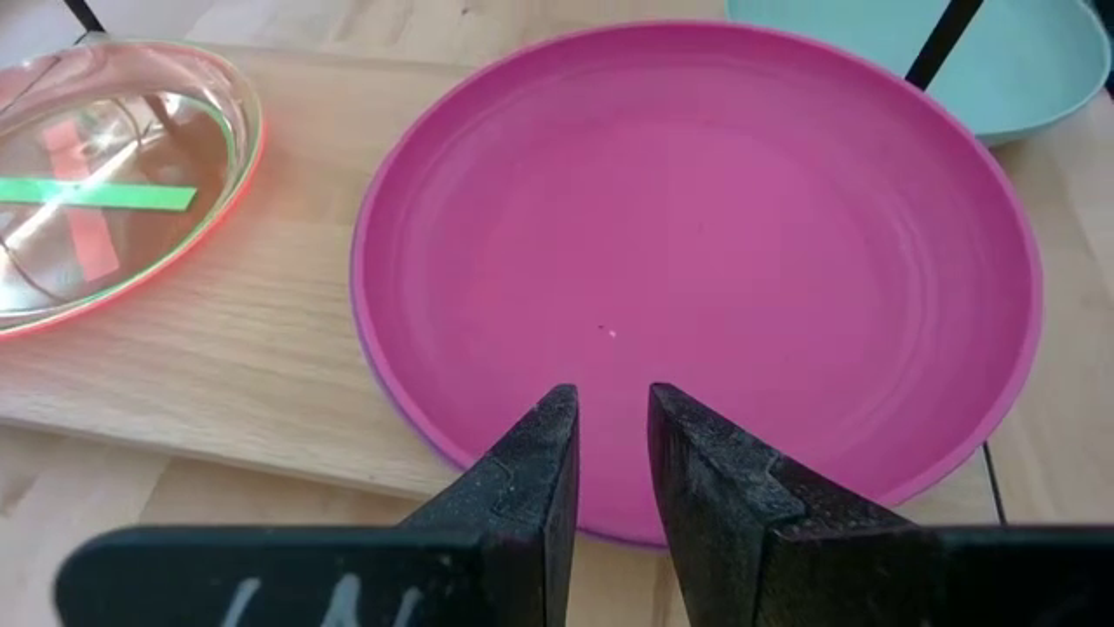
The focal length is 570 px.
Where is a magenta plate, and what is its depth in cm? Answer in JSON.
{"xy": [683, 208], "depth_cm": 20.6}
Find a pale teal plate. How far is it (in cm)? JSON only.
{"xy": [1027, 67], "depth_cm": 30.8}
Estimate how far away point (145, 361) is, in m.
0.190
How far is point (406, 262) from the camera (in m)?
0.186
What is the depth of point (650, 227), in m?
0.203
